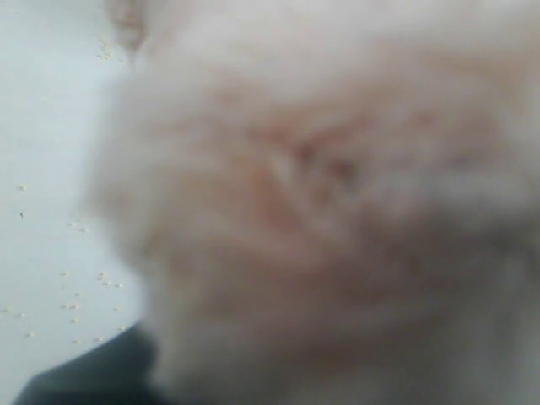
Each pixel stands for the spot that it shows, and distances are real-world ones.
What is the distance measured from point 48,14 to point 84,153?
7.4cm

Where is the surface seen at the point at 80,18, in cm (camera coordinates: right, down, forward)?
(-10.2, -9.0, 22.8)

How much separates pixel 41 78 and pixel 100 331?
133 mm

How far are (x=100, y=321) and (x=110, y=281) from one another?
2.1cm

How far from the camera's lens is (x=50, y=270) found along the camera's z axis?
0.676 feet

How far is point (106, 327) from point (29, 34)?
0.156 meters

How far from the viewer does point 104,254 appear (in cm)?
22.5

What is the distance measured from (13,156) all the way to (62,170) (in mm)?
22

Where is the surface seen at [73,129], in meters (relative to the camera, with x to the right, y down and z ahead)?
(-0.103, -0.029, 0.222)

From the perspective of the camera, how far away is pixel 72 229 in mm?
216

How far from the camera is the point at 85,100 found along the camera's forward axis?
0.228 metres

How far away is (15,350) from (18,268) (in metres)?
0.037

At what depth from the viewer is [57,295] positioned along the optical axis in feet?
0.678

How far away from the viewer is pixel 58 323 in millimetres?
205

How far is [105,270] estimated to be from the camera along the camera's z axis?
0.224 meters

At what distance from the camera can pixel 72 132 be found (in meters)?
0.221

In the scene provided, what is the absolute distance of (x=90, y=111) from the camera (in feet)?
0.750

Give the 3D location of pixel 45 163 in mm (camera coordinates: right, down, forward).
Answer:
(-112, -10, 211)
